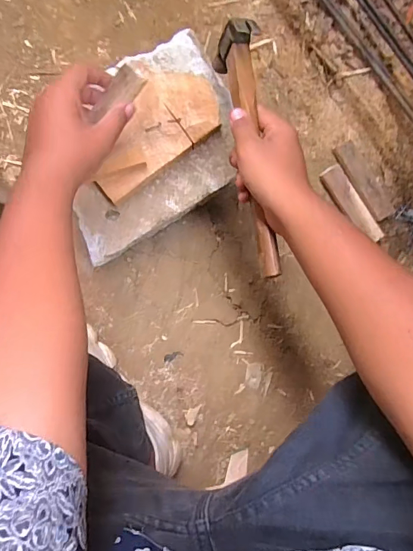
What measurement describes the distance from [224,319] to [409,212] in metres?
0.323

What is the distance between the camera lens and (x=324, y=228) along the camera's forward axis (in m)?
0.343

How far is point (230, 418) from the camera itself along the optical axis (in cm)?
63.9

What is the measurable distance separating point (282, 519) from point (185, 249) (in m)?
0.398

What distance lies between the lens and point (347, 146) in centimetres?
61.4

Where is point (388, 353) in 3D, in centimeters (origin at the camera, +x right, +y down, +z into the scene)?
(12.5, 5.3, 28.6)

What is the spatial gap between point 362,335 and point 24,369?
0.745 feet

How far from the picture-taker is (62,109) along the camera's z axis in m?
0.382

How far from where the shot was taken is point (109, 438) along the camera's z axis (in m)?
0.491

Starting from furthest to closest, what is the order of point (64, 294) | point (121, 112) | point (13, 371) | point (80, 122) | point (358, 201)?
1. point (358, 201)
2. point (121, 112)
3. point (80, 122)
4. point (64, 294)
5. point (13, 371)

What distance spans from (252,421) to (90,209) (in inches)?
15.42

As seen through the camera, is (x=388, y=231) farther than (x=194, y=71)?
Yes

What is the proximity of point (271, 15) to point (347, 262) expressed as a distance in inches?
18.72

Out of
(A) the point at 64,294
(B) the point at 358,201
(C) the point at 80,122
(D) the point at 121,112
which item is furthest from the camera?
(B) the point at 358,201

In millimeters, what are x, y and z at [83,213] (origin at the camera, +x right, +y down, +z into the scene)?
(-161, -82, 548)

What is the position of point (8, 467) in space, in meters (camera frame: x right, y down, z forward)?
(-0.094, 0.091, 0.198)

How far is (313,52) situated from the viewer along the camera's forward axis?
24.10 inches

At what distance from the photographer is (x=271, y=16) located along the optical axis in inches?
24.16

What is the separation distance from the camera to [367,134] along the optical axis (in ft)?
2.022

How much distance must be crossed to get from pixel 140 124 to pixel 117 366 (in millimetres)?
348

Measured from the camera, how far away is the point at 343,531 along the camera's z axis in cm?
29.3

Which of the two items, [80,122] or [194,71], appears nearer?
[80,122]

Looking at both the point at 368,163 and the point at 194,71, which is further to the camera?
the point at 368,163
